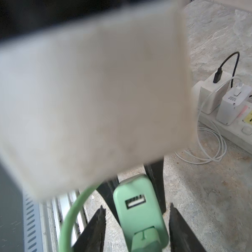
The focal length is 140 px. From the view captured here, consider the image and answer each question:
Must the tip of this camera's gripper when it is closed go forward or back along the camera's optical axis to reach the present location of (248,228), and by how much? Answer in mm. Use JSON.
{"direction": "forward", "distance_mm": 107}

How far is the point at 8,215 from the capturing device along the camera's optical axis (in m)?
0.348

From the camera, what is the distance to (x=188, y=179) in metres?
0.262

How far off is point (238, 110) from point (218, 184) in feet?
0.432

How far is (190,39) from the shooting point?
19.52 inches

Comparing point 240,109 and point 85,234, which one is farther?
point 240,109

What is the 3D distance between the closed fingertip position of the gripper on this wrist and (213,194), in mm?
217

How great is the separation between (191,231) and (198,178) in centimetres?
22.4

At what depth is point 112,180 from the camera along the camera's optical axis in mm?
97

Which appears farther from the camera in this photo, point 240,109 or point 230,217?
point 240,109

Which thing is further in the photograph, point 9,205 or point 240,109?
point 9,205

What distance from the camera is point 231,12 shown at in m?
0.500

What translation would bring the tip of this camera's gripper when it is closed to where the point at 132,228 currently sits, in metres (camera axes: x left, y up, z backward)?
(0.002, -0.001, 0.010)

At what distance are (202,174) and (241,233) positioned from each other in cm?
9.7

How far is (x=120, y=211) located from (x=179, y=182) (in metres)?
0.218

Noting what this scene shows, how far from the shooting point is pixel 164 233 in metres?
0.080

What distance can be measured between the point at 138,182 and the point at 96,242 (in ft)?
0.118

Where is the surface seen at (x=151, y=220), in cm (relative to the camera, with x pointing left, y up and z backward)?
(-1.5, -5.3, -8.1)

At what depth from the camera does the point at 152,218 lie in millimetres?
81

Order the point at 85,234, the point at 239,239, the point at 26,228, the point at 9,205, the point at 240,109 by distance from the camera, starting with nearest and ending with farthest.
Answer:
the point at 85,234
the point at 239,239
the point at 240,109
the point at 26,228
the point at 9,205

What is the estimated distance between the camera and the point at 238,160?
0.252 metres

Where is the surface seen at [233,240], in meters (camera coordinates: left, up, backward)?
(-0.167, -0.165, -0.196)

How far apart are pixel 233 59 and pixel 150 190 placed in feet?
1.520

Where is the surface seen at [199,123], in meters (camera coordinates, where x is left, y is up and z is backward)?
(-0.171, 0.004, -0.317)

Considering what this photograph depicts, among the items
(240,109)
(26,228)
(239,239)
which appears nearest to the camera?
(239,239)

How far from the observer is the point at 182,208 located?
24.0 cm

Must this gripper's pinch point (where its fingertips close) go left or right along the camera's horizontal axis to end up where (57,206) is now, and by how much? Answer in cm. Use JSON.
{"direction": "left", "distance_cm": 15.8}
